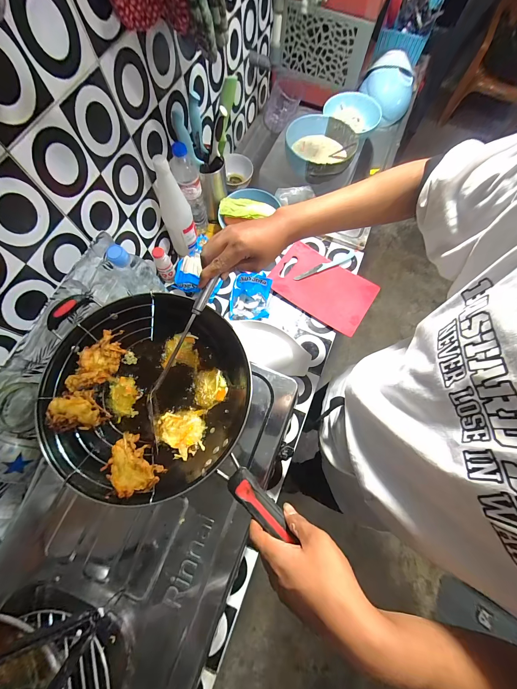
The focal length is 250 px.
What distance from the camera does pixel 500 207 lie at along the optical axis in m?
0.249

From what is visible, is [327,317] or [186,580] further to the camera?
[327,317]

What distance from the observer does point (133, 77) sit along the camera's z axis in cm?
41.4

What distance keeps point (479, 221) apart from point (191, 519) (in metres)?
0.579

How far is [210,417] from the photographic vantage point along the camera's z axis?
1.457 ft

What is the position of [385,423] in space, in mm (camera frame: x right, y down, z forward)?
(159, 99, 315)

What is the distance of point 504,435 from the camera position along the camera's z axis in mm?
190

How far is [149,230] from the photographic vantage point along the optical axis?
606 millimetres

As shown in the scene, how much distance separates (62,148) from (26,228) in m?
0.127

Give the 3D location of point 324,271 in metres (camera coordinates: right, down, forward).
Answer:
(0.189, -0.210, 0.725)

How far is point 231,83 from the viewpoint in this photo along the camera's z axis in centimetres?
64.5

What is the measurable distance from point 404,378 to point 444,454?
0.099m

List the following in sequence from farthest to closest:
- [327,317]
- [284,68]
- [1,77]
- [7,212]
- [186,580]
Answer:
[284,68]
[327,317]
[186,580]
[7,212]
[1,77]

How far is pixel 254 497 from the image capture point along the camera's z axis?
325 mm

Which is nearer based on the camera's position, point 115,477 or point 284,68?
point 115,477

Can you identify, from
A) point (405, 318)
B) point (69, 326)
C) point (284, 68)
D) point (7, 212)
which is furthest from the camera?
point (405, 318)

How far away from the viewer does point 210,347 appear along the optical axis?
1.535 feet

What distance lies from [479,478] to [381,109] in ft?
3.753

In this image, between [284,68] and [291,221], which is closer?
[291,221]

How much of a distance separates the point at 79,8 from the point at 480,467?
0.672 m

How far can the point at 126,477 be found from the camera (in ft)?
1.097

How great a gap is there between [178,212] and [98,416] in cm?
46.5

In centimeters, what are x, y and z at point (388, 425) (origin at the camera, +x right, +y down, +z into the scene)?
(16.0, 9.9, 30.9)
